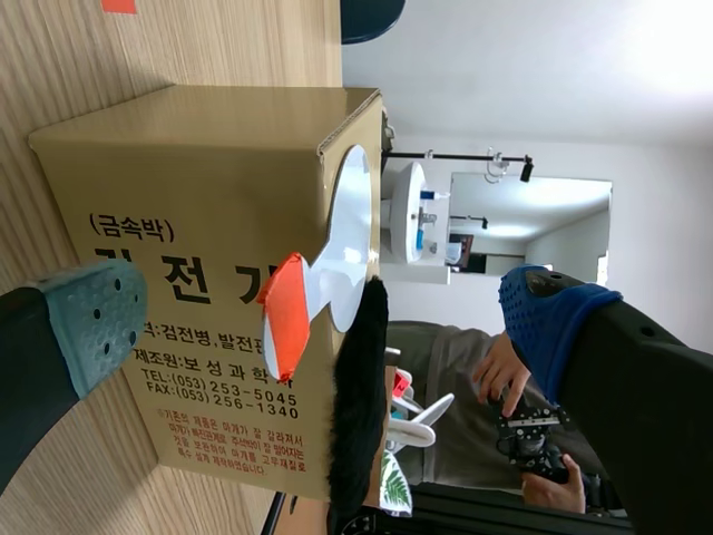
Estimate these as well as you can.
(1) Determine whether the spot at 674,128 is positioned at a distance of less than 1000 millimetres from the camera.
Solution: No.
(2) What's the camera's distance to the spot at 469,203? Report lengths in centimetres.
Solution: Close to 289.1 centimetres.
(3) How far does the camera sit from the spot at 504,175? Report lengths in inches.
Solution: It's about 99.8 inches away.
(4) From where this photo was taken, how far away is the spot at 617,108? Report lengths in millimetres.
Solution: Somewhere near 2051 millimetres.
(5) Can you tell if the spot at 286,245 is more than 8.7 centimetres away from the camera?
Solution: Yes.
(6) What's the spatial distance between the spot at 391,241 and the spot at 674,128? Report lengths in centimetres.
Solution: About 154.6 centimetres, straight-line.
